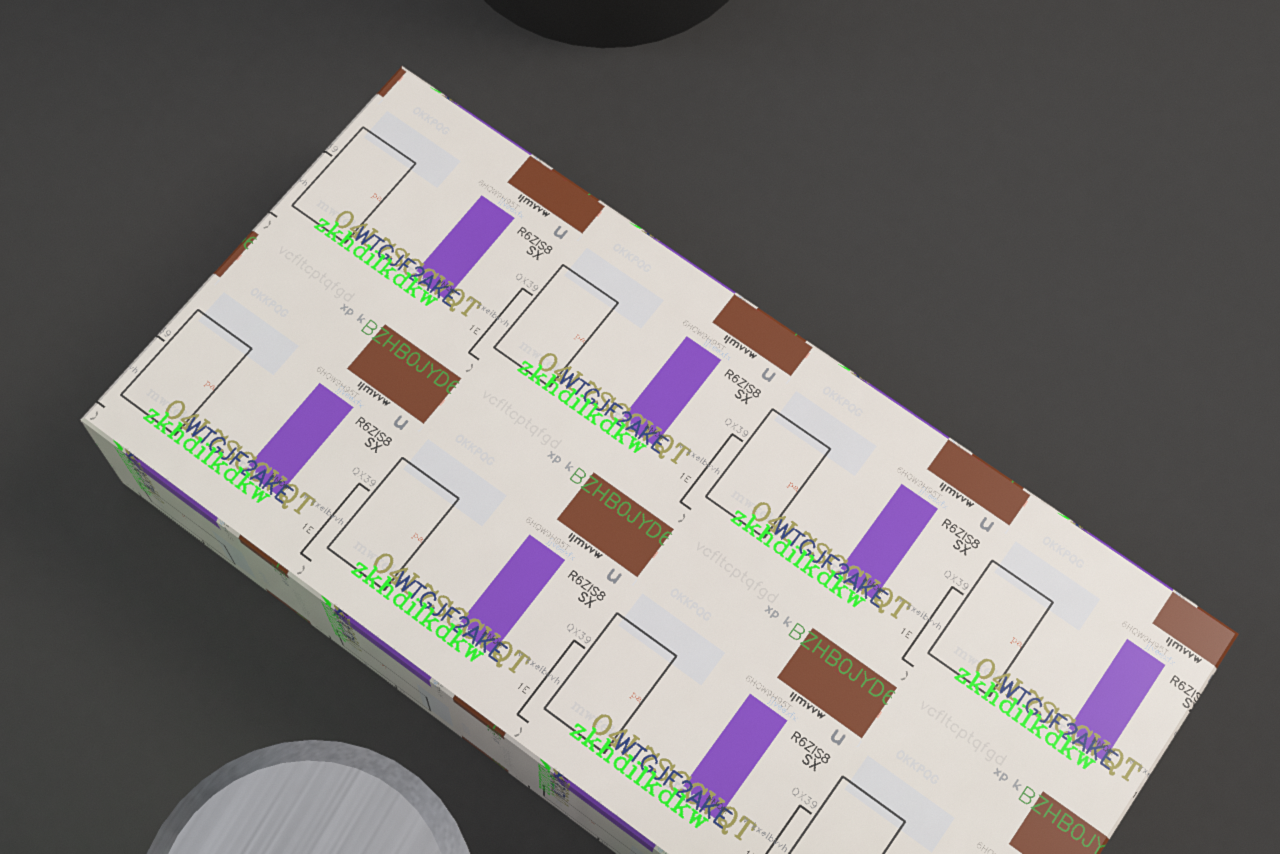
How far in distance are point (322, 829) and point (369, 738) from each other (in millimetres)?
140

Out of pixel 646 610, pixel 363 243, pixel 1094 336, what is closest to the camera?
pixel 646 610

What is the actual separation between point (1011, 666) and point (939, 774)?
0.093 ft

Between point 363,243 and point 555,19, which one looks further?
point 555,19

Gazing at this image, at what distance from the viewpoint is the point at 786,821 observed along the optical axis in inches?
15.19

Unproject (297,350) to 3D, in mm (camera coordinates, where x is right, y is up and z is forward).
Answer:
(-75, 17, 417)

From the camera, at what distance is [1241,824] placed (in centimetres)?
43.4

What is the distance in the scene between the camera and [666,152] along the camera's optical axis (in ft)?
1.600

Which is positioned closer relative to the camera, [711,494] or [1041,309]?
[711,494]

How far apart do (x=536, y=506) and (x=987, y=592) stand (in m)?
0.098

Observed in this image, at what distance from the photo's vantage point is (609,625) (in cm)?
39.8

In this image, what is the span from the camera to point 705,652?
0.397m

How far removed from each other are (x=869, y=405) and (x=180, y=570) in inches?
6.51

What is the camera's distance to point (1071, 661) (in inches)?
15.74

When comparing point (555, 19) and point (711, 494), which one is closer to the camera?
point (711, 494)

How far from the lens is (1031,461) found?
1.517 feet

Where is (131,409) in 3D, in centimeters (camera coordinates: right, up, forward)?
(-11.0, 0.4, 41.0)

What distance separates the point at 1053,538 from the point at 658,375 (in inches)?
3.66

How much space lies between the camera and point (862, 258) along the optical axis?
48.0cm

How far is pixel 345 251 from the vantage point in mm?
426

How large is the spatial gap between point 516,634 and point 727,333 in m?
0.083

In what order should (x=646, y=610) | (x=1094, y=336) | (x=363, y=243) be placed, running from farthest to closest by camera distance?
1. (x=1094, y=336)
2. (x=363, y=243)
3. (x=646, y=610)

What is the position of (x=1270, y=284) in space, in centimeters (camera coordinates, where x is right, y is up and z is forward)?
(16.1, 3.6, 48.2)
